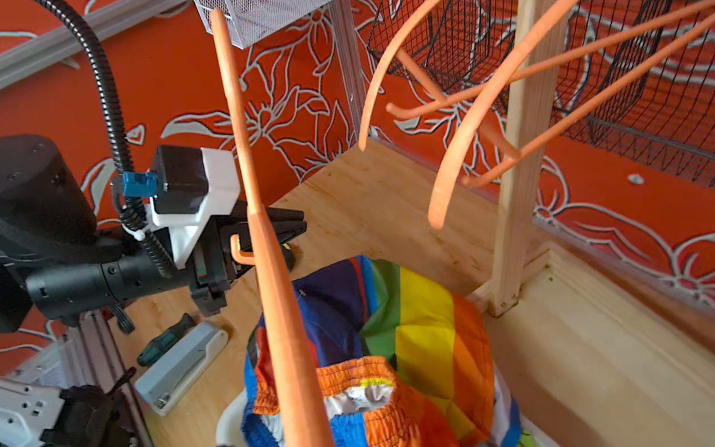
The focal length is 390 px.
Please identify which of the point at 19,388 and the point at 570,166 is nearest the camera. I'd say the point at 19,388.
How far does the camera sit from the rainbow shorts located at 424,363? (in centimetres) Roughly 42.6 cm.
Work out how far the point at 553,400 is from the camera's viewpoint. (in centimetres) Somewhere near 50.6 cm.
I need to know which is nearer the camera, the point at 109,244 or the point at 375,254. The point at 109,244, it seems.
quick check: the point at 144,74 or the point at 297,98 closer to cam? The point at 144,74 is in front.
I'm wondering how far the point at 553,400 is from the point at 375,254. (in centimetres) It comes to 37.0 cm.
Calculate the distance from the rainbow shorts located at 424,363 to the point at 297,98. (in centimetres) It comes to 66.6 cm.
